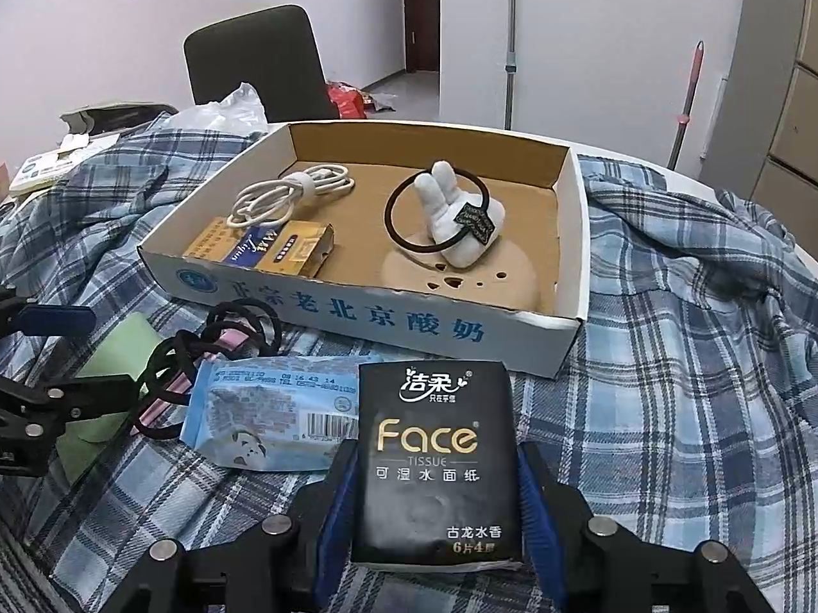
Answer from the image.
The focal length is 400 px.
Query: How wide should I open the fingers to get around the black Face tissue pack near (x=435, y=463), in inches? Spell it out.
Result: two inches
Query: whats closer to the camera the yellow-blue pack near (x=272, y=247) or the blue tissue packet near (x=269, y=411)
Result: the blue tissue packet
Query: How do the black Face tissue pack near (x=435, y=463) and the mop pole near (x=512, y=16) compare, which is closer to the camera?
Result: the black Face tissue pack
Query: Hey, which is nearer the camera, the dark chair near (x=256, y=61) or the cardboard box near (x=332, y=304)?
Result: the cardboard box
